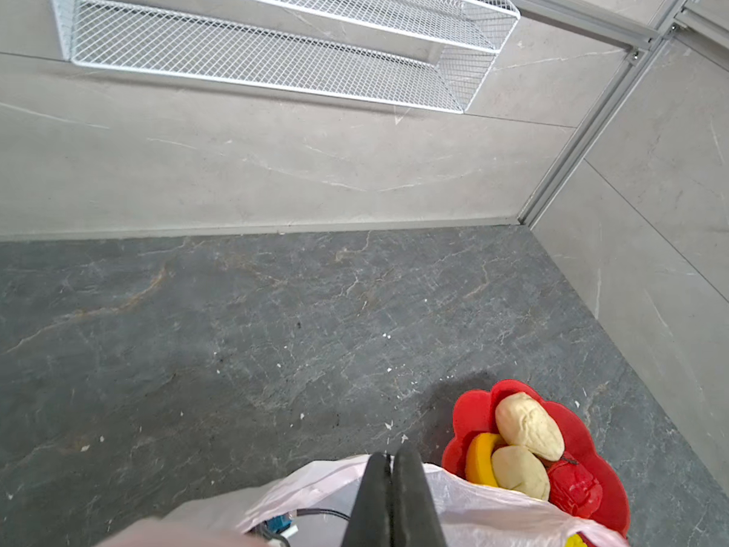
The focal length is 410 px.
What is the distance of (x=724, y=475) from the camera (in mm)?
677

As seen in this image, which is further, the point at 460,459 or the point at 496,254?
the point at 496,254

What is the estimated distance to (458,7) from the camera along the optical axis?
0.497 meters

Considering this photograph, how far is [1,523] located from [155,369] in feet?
0.538

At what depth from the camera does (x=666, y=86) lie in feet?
2.239

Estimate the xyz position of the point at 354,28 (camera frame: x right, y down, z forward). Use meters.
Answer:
(-0.012, -0.293, 0.503)

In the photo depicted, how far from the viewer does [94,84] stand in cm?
47.1

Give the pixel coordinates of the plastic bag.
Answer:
(496, 528)

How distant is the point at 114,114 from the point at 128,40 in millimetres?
139

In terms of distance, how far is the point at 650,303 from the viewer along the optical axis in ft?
2.484

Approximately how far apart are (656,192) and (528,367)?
1.329 ft

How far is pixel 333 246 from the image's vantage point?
712 millimetres

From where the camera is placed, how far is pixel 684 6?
24.56 inches

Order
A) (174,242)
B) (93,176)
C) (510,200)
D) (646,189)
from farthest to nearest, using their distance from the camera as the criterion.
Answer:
(510,200), (646,189), (174,242), (93,176)

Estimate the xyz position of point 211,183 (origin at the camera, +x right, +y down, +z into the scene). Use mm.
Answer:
(-226, -128, 618)

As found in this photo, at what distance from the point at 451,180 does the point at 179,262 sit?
504 mm

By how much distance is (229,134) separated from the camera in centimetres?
56.9

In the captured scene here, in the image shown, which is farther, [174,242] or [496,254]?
[496,254]
